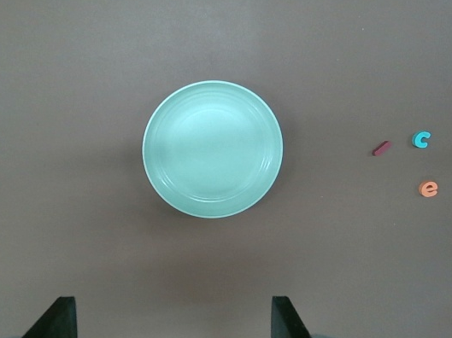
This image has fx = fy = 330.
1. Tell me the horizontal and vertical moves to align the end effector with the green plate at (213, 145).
right 0.035 meters and up 0.082 meters
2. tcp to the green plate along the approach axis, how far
0.329 meters
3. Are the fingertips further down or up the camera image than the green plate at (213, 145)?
down
